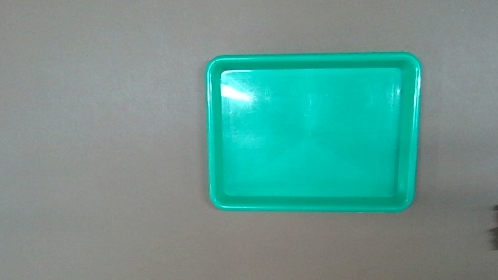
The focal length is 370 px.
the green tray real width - 338mm.
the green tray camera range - 613mm.
